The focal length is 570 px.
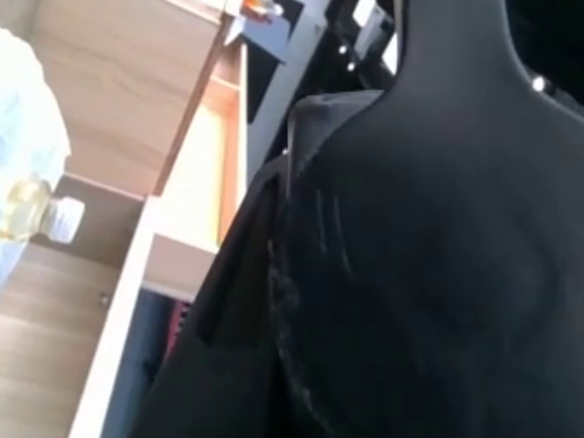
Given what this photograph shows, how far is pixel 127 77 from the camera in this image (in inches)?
35.01

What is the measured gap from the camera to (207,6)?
85.8 cm

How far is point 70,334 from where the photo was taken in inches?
33.49

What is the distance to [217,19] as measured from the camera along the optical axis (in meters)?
0.866

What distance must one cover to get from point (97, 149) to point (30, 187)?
0.451 metres

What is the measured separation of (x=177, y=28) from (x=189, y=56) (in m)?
0.044

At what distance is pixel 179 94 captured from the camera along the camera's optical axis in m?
0.911

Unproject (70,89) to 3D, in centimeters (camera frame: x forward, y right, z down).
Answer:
(88.8, -33.8, -20.1)

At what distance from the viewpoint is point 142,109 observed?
915mm

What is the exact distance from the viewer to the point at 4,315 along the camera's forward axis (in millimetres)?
837

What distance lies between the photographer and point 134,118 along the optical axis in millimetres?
921

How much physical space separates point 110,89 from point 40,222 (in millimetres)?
441

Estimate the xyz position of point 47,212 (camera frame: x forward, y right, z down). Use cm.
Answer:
(50.9, -21.1, -0.7)

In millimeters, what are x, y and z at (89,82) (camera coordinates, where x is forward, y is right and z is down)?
(886, -309, -211)

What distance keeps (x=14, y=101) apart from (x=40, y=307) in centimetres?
48.5

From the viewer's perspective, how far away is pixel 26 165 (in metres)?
0.518
